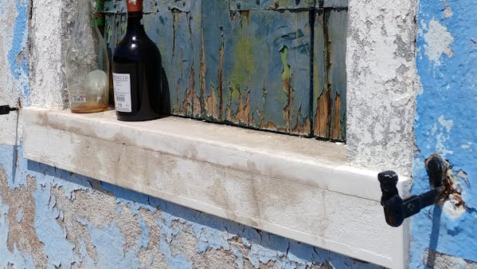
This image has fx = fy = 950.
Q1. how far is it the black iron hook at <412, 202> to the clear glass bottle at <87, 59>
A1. Around 96 cm, point to point.

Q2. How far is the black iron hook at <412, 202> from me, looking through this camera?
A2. Approximately 147 cm.

